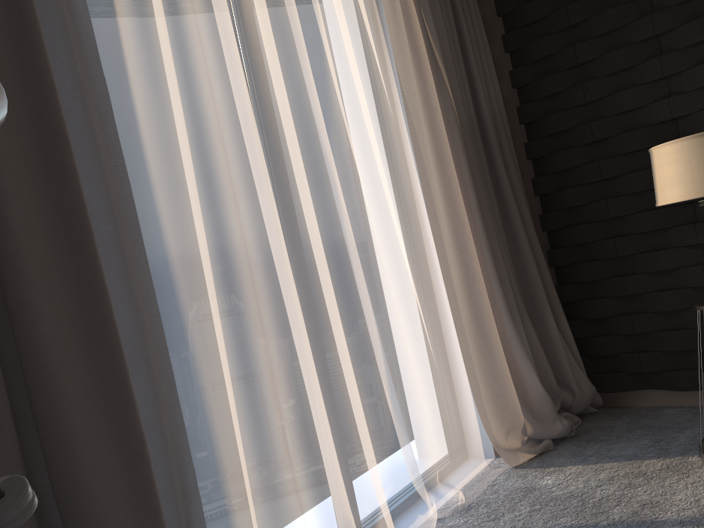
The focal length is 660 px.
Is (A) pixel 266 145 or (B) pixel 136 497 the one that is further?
(A) pixel 266 145

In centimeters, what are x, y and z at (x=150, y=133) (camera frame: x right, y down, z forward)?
(-53, -34, 180)

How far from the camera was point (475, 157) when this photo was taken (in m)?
3.14

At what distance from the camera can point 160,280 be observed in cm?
175

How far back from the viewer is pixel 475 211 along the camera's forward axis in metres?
2.98

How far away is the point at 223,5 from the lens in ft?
6.62

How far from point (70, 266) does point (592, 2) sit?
278 centimetres

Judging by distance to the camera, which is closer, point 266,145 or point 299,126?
point 266,145

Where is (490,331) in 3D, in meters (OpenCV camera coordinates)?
(0.62, 0.30, 2.92)

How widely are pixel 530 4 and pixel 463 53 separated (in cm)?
44

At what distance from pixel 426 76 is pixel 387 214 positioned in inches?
30.2

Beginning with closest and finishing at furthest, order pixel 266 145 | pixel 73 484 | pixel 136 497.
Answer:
pixel 73 484 < pixel 136 497 < pixel 266 145

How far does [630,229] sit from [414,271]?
47.8 inches

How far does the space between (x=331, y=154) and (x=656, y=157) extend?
1234 mm

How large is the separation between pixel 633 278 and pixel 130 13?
2513mm

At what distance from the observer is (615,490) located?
2.39m

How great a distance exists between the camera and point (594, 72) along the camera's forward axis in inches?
125

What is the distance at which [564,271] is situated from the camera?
11.4 feet

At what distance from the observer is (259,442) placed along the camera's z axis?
194cm

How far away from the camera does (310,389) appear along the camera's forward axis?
2031 millimetres

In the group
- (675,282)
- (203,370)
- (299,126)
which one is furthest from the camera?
(675,282)

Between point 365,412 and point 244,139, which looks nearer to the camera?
point 244,139

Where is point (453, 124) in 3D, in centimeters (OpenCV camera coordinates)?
(47, -64, 300)
